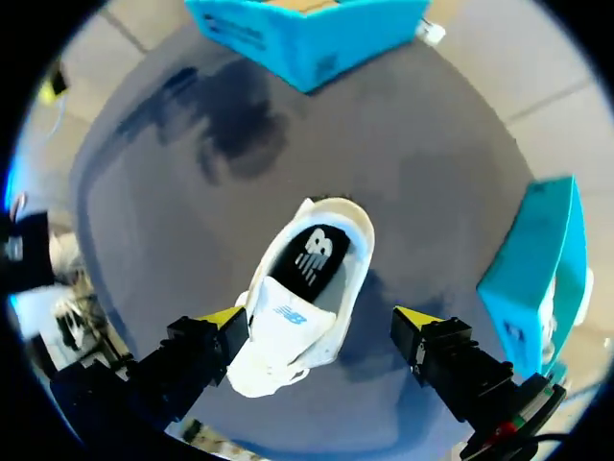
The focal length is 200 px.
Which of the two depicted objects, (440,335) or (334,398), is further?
(334,398)

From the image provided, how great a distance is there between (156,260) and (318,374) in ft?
1.025

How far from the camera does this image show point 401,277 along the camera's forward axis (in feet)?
0.843

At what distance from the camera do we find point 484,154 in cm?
25.4

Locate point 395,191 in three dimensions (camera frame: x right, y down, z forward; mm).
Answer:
(100, -60, 253)

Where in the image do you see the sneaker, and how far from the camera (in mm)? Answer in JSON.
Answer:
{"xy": [293, 322], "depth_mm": 150}

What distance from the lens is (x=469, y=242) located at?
0.849 feet

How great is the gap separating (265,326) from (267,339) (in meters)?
0.016

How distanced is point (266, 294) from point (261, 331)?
0.125 ft

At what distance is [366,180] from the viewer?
9.90 inches

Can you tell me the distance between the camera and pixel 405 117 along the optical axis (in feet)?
0.816

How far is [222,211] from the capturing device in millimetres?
248

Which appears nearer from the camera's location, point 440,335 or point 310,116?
point 440,335

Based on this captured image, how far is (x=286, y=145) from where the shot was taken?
0.810ft

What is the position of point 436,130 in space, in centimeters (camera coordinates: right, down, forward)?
(18.5, -16.9, 25.1)

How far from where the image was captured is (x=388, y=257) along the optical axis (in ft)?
0.839

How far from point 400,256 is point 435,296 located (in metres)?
0.090

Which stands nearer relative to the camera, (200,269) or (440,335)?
(440,335)

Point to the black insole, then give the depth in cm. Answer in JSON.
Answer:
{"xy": [312, 254], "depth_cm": 21.0}
